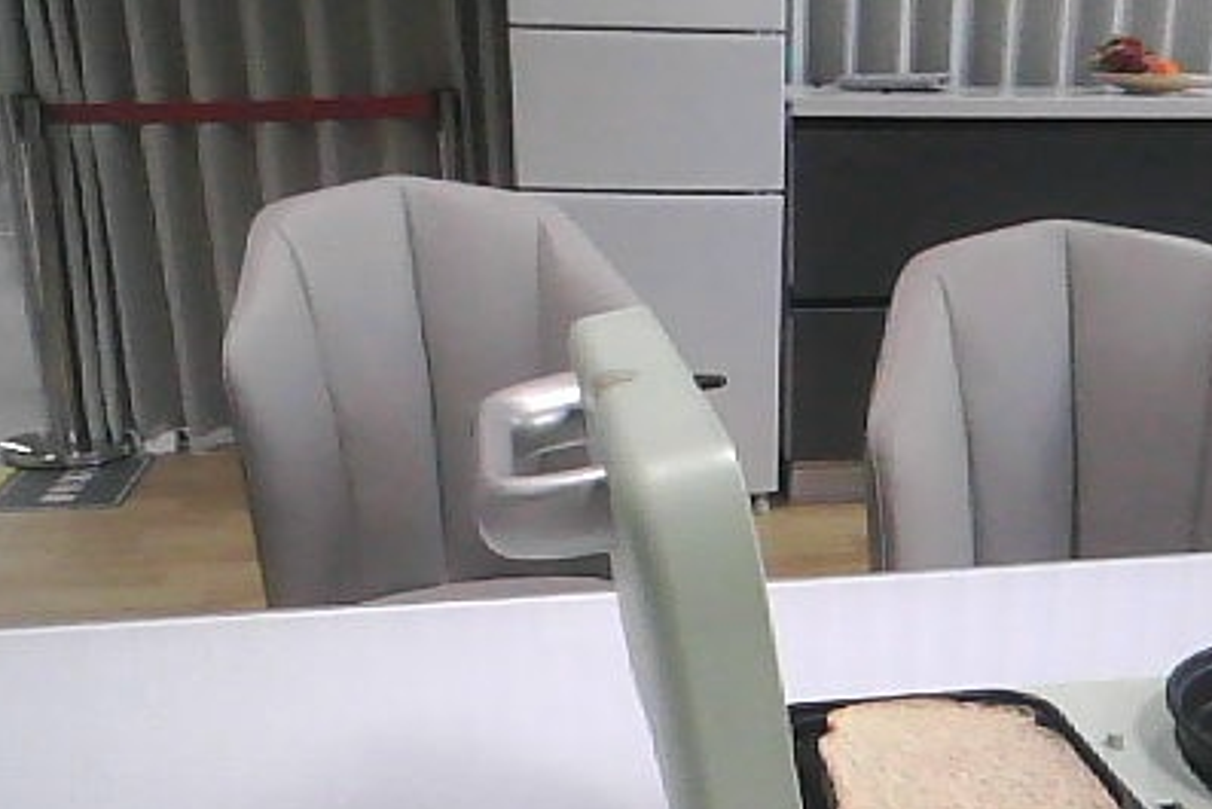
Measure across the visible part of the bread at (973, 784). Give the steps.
Real size ≈ 10.2 cm
Edges: (831, 784), (1103, 784)
Apparent size = 1103 - 831 = 272 px
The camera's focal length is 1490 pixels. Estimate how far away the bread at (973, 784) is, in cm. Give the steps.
Depth = focal length * real size / apparent size = 1490 * 10.2 / 272 = 55.9 cm
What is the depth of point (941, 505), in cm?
141.1
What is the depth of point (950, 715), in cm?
63.3
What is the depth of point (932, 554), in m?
1.406
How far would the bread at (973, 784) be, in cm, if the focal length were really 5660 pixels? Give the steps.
Depth = focal length * real size / apparent size = 5660 * 10.2 / 272 = 212.2 cm
